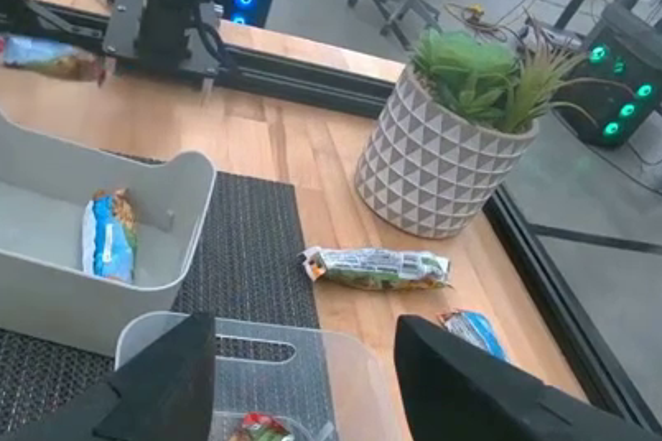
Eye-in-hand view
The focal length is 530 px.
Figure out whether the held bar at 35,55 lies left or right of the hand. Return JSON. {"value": "left"}
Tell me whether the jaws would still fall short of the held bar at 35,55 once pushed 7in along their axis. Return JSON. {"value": true}
